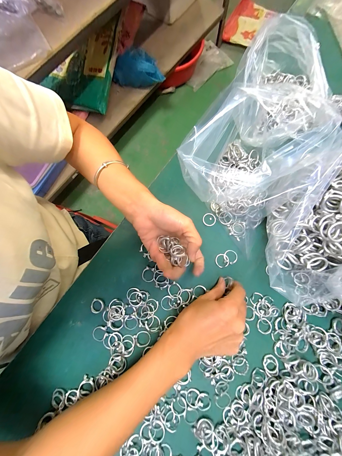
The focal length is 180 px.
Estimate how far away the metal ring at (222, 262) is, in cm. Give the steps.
Edges: (221, 253), (221, 268)
Real size: about 2.4 cm
Size in the image = 268 - 253 = 15 px
Distance = focal length * real size / size in the image = 180 * 2.4 / 15 = 28.8 cm
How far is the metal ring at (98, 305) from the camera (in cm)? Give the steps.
Edges: (97, 298), (97, 313)
Real size: about 2.4 cm
Size in the image = 313 - 298 = 15 px
Distance = focal length * real size / size in the image = 180 * 2.4 / 15 = 28.8 cm
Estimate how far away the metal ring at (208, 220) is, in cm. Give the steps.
Edges: (209, 212), (209, 226)
Real size: about 2.4 cm
Size in the image = 226 - 212 = 14 px
Distance = focal length * real size / size in the image = 180 * 2.4 / 14 = 30.9 cm
